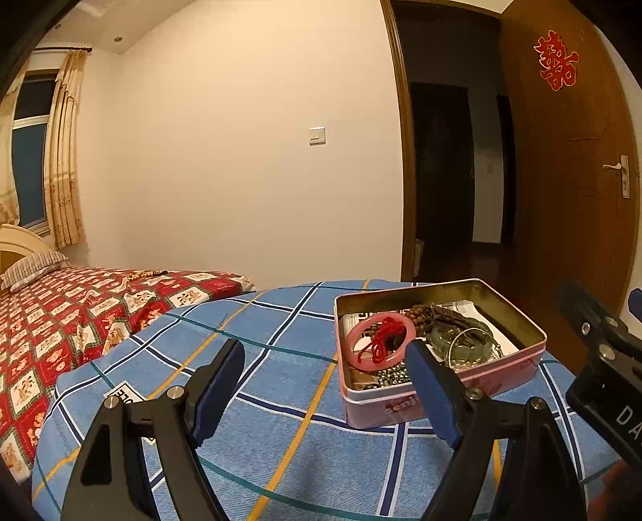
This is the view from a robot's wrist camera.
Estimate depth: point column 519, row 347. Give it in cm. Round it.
Around 20 cm.
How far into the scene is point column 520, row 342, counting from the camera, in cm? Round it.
Around 20 cm.
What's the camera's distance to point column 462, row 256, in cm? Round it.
Around 267 cm.
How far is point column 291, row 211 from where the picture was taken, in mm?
Around 1330 mm.
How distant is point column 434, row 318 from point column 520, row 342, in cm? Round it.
Around 11 cm.
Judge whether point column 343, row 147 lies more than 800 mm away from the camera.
Yes.
